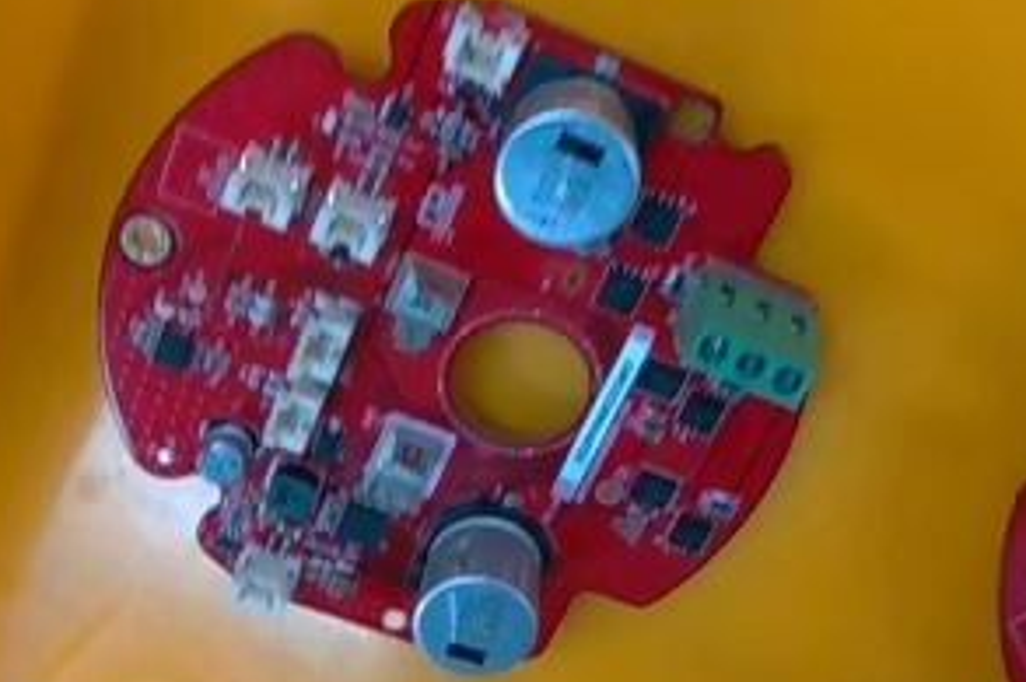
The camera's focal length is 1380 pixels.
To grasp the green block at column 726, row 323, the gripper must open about 2 cm.
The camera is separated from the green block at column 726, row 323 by 17 cm.
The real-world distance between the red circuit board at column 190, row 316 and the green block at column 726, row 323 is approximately 7 cm.
